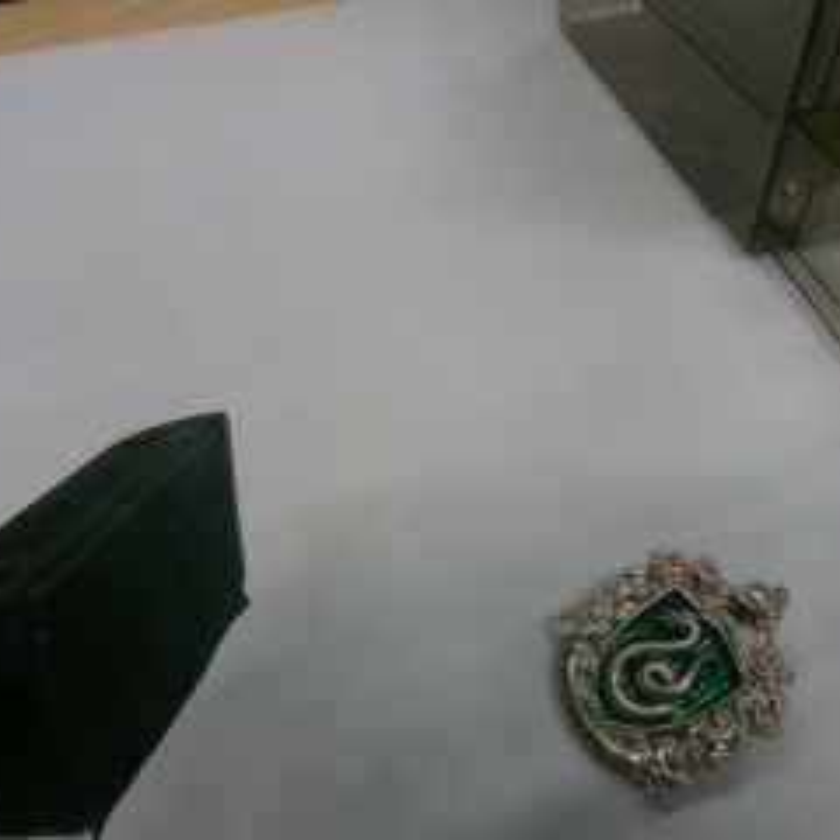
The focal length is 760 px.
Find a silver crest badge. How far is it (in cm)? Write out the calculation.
Position in the image: (673, 673)
Edges: (575, 726), (786, 602)
Size in pixels = sqrt((786 - 575)^2 + (726 - 602)^2) = 245 px
True size: about 3.9 cm
Depth = focal length * true size / size in pixels = 760 * 3.9 / 245 = 12.1 cm
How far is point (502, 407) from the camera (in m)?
0.166
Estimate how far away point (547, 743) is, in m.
0.124
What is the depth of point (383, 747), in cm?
12.4
